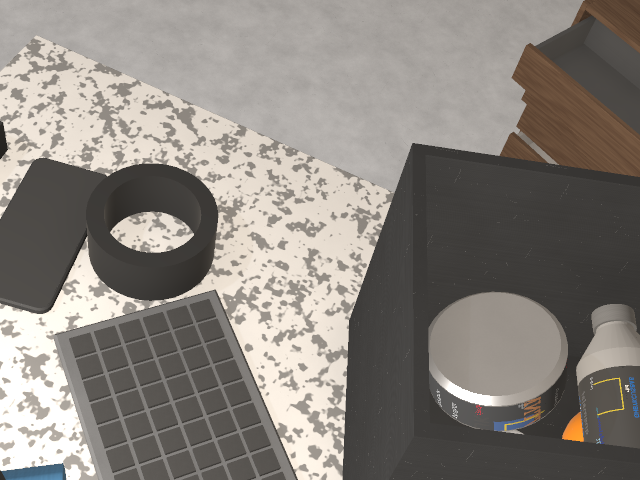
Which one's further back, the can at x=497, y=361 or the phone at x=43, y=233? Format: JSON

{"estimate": "phone"}

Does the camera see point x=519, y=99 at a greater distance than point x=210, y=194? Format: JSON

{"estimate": true}

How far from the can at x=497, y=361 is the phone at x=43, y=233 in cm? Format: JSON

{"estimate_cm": 39.9}

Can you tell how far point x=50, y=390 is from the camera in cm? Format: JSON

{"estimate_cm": 68.9}

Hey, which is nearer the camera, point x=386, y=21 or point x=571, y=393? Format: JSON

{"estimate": "point x=571, y=393"}

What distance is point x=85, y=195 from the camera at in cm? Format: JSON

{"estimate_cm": 78.7}

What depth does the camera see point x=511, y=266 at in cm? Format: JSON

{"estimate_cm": 67.8}

